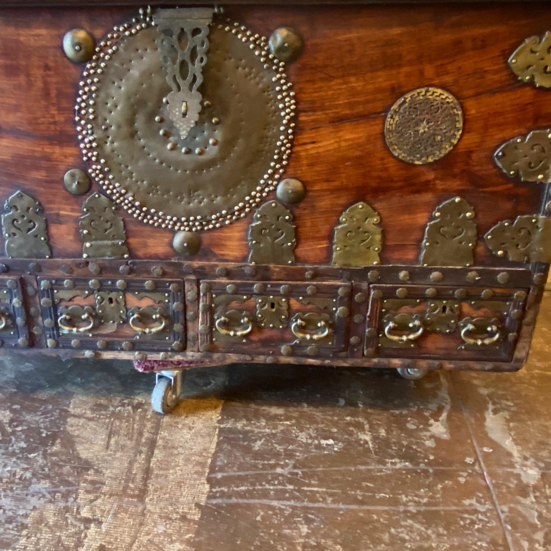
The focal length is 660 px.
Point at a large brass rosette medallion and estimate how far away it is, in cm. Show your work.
Pixel: (185, 118)
Edges: (130, 23), (241, 216)
Apparent size = √((241 - 130)² + (216 - 23)²) = 223 px
Physical size ≈ 45.1 cm
Distance from the camera = focal length × physical size / apparent size = 660 × 45.1 / 223 = 133.5 cm
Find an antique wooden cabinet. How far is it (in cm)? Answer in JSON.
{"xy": [205, 160], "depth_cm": 136.2}
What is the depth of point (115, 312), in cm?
150.4
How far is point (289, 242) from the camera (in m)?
1.42
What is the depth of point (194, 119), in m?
1.32
